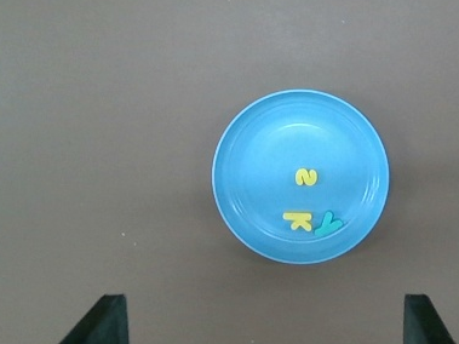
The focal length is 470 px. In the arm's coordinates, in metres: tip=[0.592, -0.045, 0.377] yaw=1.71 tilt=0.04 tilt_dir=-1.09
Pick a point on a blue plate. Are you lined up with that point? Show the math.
Blue plate: at (299, 165)
Going straight down, the gripper lands at: (299, 148)
Offset right in the image ≈ 0.000 m
Offset up in the image ≈ -0.018 m
Image right, in the arm's axes = (cos(yaw), sin(yaw)) = (cos(1.71), sin(1.71)) = (-0.139, 0.990)
Image up, in the arm's axes = (-sin(yaw), cos(yaw)) = (-0.990, -0.139)
Move = offset right × image right + offset up × image up = 0.000 × (-0.139, 0.990) + (-0.018) × (-0.990, -0.139) = (0.018, 0.003) m
New position = tip + move = (0.592, -0.045) + (0.018, 0.003) = (0.610, -0.042) m
Length of the move = √(0.018² + 0.003²) = 0.018 m
Lined up (within 0.02 m)? 0.018 < 0.02, so yes
